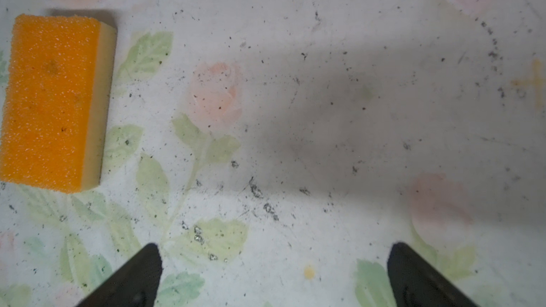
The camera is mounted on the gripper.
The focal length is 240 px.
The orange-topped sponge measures 7.3 centimeters across.
